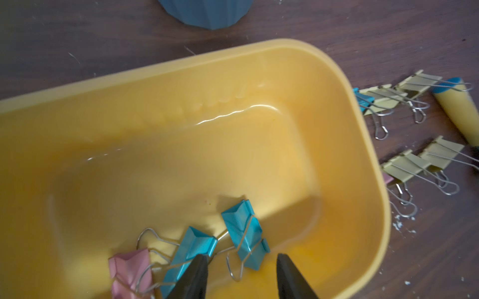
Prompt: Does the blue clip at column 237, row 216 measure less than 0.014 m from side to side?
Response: No.

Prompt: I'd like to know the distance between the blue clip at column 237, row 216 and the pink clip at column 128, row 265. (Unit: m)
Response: Approx. 0.088 m.

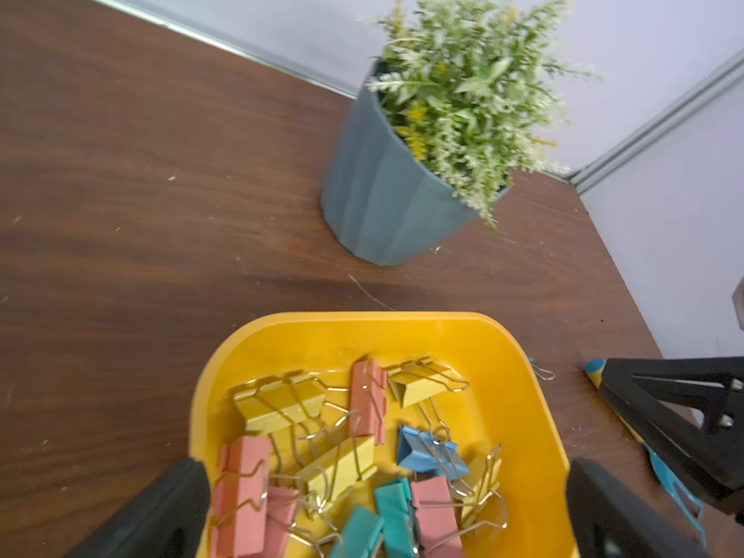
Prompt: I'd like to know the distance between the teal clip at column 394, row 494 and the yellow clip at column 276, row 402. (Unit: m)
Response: Approx. 0.094 m.

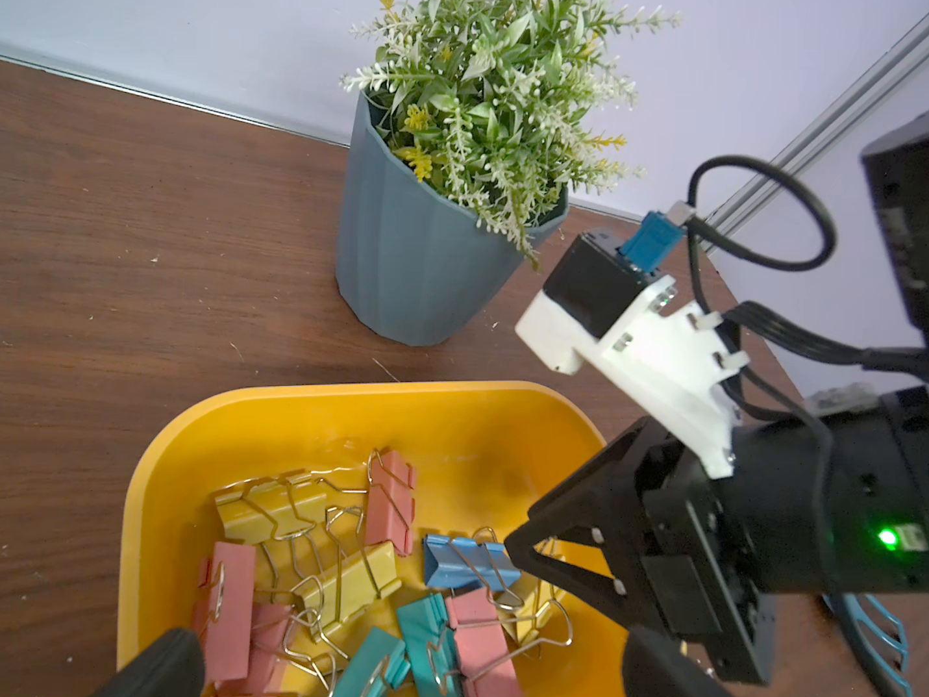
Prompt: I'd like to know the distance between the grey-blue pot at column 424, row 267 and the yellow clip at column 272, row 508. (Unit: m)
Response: Approx. 0.148 m.

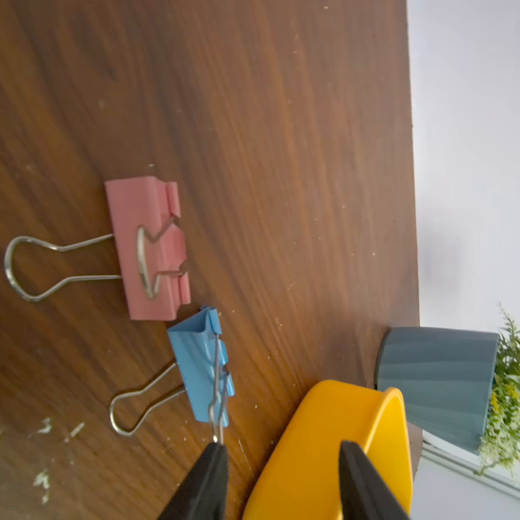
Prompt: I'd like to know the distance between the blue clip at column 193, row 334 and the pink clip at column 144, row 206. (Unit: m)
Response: Approx. 0.056 m.

